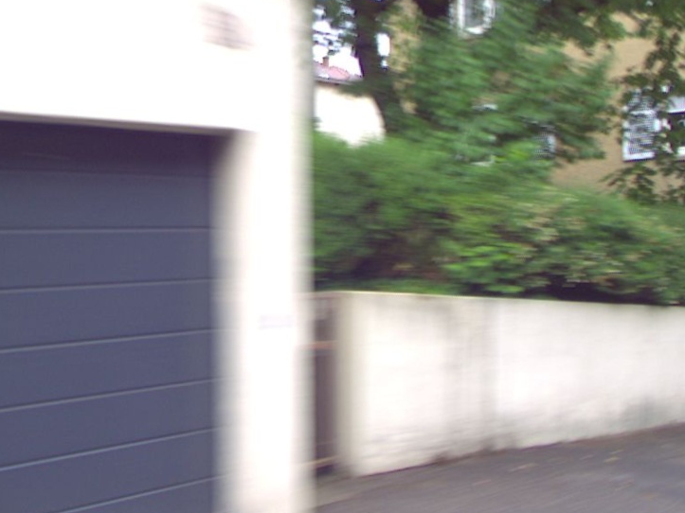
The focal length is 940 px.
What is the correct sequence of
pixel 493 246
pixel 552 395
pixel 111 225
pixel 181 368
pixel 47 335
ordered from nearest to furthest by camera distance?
pixel 47 335 < pixel 111 225 < pixel 181 368 < pixel 493 246 < pixel 552 395

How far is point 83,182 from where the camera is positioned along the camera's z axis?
4.69 metres

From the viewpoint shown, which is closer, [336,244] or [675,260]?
[336,244]

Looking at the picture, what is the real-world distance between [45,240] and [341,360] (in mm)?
3247

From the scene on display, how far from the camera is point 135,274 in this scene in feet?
16.3

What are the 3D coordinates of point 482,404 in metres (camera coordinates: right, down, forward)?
(1.18, 1.26, 8.56)

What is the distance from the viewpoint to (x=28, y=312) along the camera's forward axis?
4.44 meters

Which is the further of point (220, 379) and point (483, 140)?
point (483, 140)

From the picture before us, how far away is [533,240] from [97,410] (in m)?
5.43

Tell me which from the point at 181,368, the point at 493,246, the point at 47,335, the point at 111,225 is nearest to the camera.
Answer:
the point at 47,335

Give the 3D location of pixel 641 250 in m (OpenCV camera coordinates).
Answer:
(2.97, -0.04, 10.43)

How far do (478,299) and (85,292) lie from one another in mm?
4513

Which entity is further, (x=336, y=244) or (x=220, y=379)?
(x=336, y=244)

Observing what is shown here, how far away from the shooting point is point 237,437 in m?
5.39

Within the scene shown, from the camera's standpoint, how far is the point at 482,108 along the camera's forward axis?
32.0ft

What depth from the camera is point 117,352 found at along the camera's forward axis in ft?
15.9

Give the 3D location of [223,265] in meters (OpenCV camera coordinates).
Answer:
(-0.69, 0.05, 5.43)

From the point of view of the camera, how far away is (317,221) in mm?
8927

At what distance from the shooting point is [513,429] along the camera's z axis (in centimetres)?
903

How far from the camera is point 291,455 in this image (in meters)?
7.29

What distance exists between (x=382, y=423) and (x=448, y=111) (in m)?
4.10

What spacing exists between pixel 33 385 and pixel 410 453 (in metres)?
3.99

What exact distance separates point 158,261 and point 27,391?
1062 millimetres
